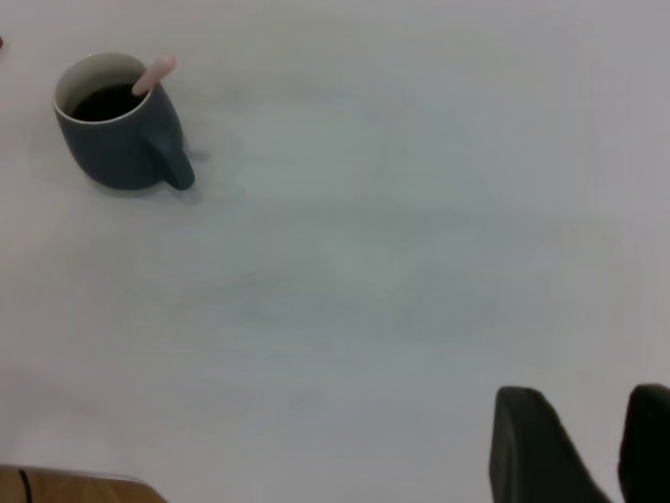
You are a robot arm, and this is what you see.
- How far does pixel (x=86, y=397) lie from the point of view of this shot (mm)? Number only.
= 484
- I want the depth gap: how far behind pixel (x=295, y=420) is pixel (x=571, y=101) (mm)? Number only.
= 153
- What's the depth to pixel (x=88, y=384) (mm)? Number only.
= 489
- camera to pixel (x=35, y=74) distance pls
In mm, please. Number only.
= 645
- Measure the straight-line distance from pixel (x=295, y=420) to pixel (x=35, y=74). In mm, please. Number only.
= 441
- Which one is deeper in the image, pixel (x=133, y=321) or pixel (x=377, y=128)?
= pixel (x=377, y=128)
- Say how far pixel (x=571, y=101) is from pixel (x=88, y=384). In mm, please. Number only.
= 508
